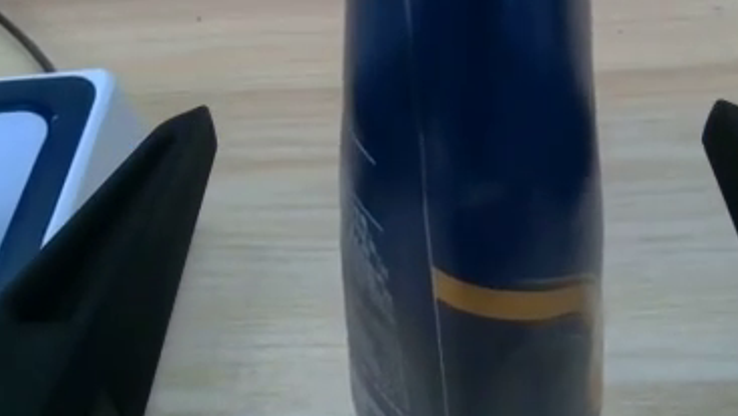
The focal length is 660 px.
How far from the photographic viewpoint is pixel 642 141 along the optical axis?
0.745 ft

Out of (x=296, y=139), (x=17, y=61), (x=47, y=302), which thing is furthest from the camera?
(x=17, y=61)

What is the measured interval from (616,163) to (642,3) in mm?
106

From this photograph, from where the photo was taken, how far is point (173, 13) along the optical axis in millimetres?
335

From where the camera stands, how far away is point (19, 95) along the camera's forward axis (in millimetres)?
180

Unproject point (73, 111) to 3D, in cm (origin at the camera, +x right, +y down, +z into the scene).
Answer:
(-7.7, -2.5, 17.3)

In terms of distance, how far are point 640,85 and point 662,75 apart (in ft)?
0.039

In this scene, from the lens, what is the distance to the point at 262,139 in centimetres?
25.7

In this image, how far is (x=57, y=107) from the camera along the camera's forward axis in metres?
0.175

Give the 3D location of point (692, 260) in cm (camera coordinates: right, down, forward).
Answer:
(9.8, 1.6, 19.2)

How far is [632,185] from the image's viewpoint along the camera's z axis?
8.41 inches

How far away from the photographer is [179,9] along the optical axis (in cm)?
33.8

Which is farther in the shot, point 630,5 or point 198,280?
point 630,5

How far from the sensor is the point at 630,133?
0.230 metres

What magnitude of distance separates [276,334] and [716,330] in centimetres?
12.5

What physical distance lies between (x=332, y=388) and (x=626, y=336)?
8.3cm

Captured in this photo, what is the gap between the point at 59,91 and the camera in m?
0.179

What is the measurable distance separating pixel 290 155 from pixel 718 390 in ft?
0.525

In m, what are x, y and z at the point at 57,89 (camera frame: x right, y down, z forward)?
(-0.085, -0.033, 0.180)

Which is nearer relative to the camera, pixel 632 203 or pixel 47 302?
pixel 47 302

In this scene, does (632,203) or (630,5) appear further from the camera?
(630,5)

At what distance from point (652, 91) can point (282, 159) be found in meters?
0.145

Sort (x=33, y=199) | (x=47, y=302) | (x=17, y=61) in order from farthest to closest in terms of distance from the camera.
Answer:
(x=17, y=61) → (x=33, y=199) → (x=47, y=302)
